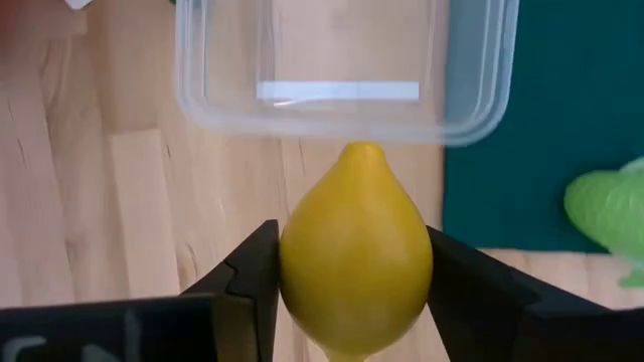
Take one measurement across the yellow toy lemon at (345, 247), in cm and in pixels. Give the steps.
Physical size ≈ 4.6 cm
Opposite edges: (310, 189), (399, 337)
Size in pixels = √((399 - 310)² + (337 - 189)²) = 173 px
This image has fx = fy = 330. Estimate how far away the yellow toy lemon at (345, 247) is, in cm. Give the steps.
Distance = focal length × physical size / size in pixels = 330 × 4.6 / 173 = 8.8 cm
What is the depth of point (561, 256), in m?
0.226
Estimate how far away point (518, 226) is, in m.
0.224
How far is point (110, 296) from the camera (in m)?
0.261
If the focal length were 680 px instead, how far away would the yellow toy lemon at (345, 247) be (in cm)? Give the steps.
Distance = focal length × physical size / size in pixels = 680 × 4.6 / 173 = 18.1 cm
